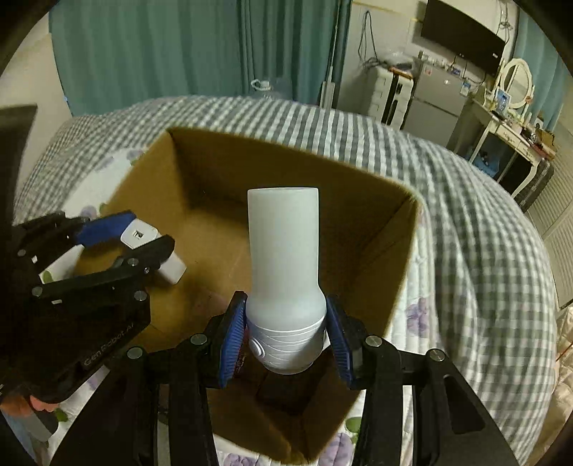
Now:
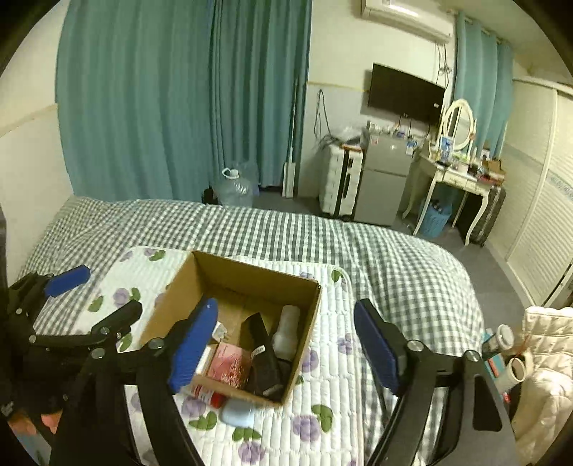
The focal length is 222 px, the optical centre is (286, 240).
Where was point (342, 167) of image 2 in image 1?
[389, 92]
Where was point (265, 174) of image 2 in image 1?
[299, 93]
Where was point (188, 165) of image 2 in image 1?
[212, 79]
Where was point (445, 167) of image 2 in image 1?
[500, 120]
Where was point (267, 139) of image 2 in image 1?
[304, 55]
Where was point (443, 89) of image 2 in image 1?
[503, 42]
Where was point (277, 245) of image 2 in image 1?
[318, 141]
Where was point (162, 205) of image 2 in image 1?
[164, 102]
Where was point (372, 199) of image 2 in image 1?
[419, 132]
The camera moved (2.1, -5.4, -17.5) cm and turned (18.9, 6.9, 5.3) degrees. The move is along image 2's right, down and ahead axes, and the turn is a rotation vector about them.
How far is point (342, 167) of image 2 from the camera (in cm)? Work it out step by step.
In image 1: (389, 92)
Lens distortion: too large to triangulate
Depth by eye: about 164.9 cm
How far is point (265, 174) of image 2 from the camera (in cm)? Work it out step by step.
In image 1: (299, 93)
Lens distortion: too large to triangulate
Depth by eye: about 225.0 cm
